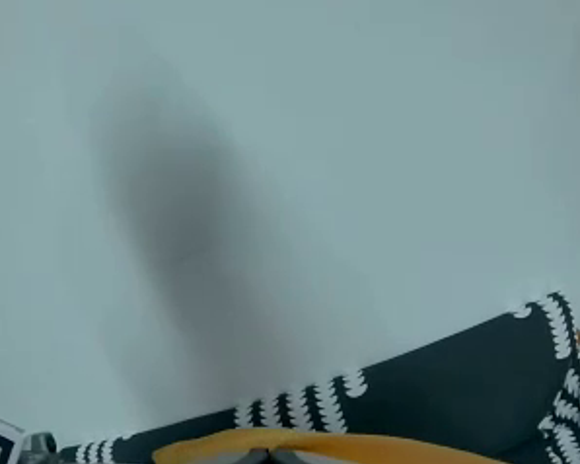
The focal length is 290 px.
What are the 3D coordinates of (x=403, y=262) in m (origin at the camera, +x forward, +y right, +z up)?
(0.553, 0.220, -0.052)

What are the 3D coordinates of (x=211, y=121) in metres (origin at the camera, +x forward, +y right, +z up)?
(0.524, -0.137, 0.202)

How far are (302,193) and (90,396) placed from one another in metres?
0.775

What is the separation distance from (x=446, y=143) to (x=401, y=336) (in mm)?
387

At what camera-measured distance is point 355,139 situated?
1.721 feet

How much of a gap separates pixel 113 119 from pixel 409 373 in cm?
78.0

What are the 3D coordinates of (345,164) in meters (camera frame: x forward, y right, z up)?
(0.531, 0.098, 0.120)

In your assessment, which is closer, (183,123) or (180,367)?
(183,123)

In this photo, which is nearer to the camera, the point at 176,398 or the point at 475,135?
the point at 475,135

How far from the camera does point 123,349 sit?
1.958 ft

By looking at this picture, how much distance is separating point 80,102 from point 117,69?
103 millimetres

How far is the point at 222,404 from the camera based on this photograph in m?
0.612

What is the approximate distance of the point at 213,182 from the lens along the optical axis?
1.770 feet

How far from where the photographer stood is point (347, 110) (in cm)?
51.8

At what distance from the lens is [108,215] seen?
1.812ft

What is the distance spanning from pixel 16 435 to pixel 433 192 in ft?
2.141

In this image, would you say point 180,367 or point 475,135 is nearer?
point 475,135

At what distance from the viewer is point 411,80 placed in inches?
19.94

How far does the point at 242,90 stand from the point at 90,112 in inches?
12.16

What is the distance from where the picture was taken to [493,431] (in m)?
0.474

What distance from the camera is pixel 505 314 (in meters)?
0.554
